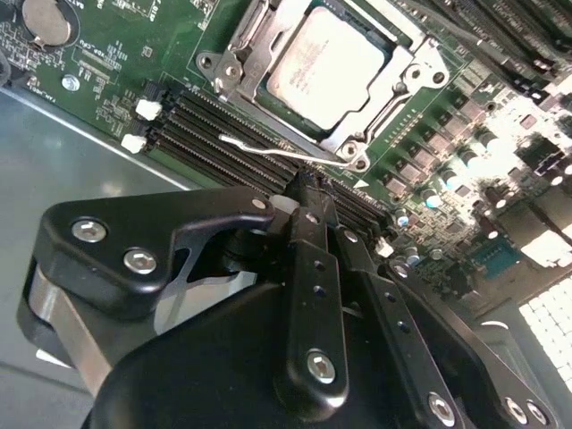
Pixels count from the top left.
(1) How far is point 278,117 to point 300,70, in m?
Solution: My estimate is 0.027 m.
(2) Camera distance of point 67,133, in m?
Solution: Point 67,133 sits about 0.176 m away.
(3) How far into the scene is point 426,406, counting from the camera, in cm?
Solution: 6.3 cm from the camera.
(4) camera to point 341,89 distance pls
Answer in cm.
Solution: About 16.3 cm.
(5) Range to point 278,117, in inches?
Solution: Roughly 7.0 in from the viewpoint.
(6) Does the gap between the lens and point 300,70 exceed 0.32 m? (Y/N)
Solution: N
